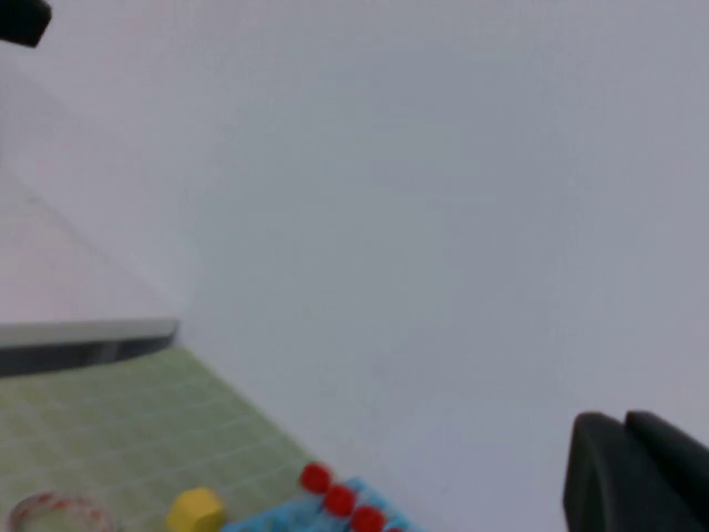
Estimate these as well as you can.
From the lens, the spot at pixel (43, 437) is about 719 millimetres away.
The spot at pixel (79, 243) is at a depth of 1105 millimetres.
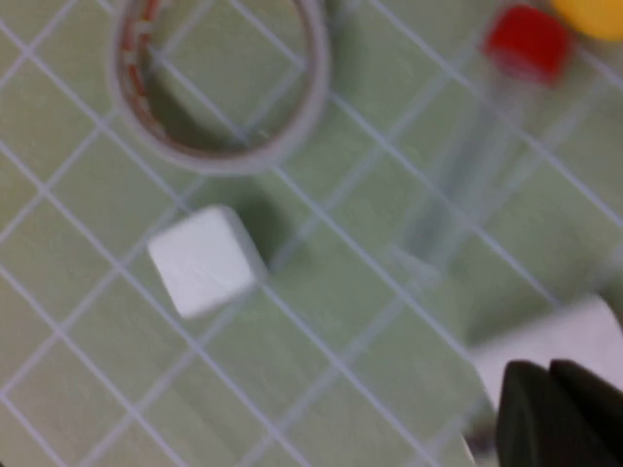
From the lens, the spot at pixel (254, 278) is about 248 millimetres away.
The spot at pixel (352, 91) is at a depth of 273 millimetres.
